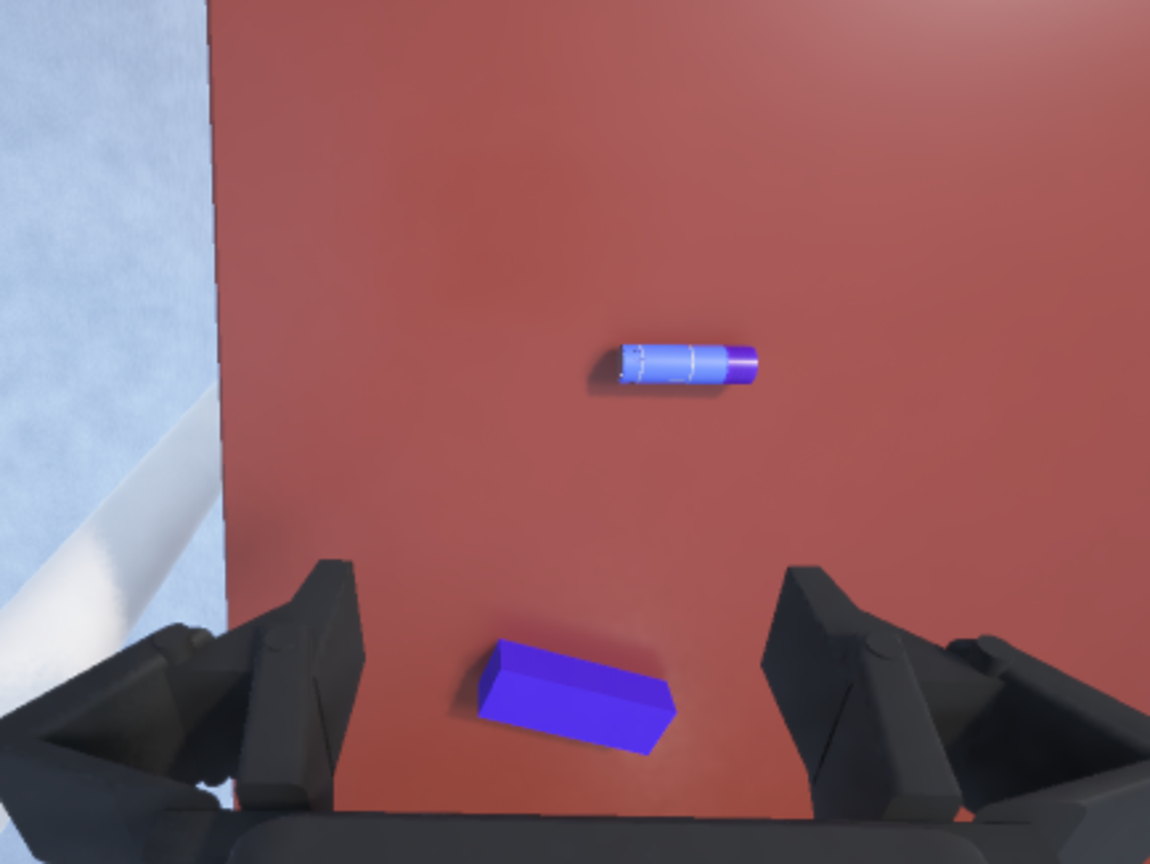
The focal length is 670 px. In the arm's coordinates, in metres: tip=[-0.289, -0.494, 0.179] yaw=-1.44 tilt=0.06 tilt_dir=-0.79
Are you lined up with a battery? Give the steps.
Battery: at (687, 364)
Going straight down, the gripper lands at: (517, 339)
Error right in the picture ~ 0.061 m
Error up in the picture ~ -0.005 m
Picture right, in the arm's axes = (cos(yaw), sin(yaw)) = (cos(-1.44), sin(-1.44)) = (0.130, -0.991)
Picture up, in the arm's axes = (-sin(yaw), cos(yaw)) = (0.991, 0.130)
Move = error right * picture right + error up * picture up = 0.061 * (0.130, -0.991) + (-0.005) * (0.991, 0.130) = (0.003, -0.061) m
New position = tip + move = (-0.289, -0.494) + (0.003, -0.061) = (-0.286, -0.555) m
Distance to move = sqrt(0.003**2 + (-0.061)**2) = 0.061 m
Lined up (within 0.02 m)? 0.061 >= 0.02, so no
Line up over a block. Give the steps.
Block: at (573, 698)
Going straight down, the gripper lands at: (517, 339)
Error right in the picture ~ 0.027 m
Error up in the picture ~ -0.167 m
Picture right, in the arm's axes = (cos(yaw), sin(yaw)) = (cos(-1.44), sin(-1.44)) = (0.130, -0.991)
Picture up, in the arm's axes = (-sin(yaw), cos(yaw)) = (0.991, 0.130)
Move = error right * picture right + error up * picture up = 0.027 * (0.130, -0.991) + (-0.167) * (0.991, 0.130) = (-0.162, -0.048) m
New position = tip + move = (-0.289, -0.494) + (-0.162, -0.048) = (-0.451, -0.542) m
Distance to move = sqrt((-0.162)**2 + (-0.048)**2) = 0.169 m
Lined up before the move (within 0.02 m)? 0.169 >= 0.02, so no
